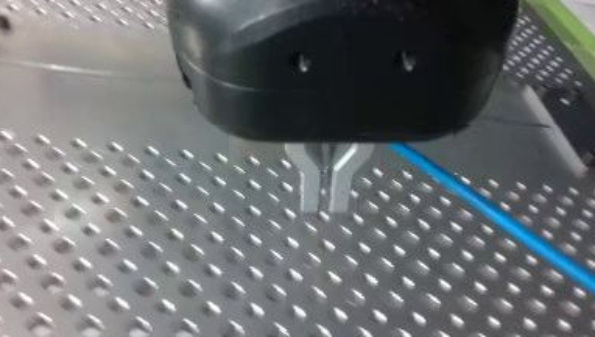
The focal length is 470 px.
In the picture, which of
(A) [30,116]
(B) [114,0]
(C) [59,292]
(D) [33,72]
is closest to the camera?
(C) [59,292]

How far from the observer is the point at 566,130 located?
1.221ft

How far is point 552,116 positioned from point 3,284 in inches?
15.29

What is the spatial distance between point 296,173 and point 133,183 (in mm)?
95

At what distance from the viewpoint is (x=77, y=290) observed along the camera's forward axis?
0.211 m

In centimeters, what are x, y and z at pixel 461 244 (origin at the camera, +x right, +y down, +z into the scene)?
(9.5, 4.4, 27.4)

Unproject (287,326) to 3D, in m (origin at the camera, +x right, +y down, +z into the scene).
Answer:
(-0.005, 0.073, 0.217)

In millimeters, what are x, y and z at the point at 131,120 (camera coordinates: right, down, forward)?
(-103, -30, 294)

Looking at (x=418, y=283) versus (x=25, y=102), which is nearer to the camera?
(x=418, y=283)

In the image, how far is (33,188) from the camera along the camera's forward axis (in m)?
0.245

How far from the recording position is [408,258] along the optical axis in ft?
0.849

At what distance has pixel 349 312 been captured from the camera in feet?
0.749

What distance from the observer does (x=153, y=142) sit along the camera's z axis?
0.934 feet

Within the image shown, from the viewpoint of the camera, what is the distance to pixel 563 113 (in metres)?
0.390

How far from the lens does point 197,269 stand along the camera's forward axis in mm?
230

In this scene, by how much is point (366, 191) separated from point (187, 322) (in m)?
0.133

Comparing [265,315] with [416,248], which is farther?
[416,248]

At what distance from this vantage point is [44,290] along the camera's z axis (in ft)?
0.682

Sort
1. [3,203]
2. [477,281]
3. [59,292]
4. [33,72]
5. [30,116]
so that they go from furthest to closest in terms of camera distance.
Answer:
[33,72] > [30,116] > [477,281] > [3,203] > [59,292]

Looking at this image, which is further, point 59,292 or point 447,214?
point 447,214

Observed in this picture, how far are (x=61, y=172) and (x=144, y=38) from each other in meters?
0.146

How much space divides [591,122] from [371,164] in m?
0.210

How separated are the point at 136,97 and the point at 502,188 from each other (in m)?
0.248
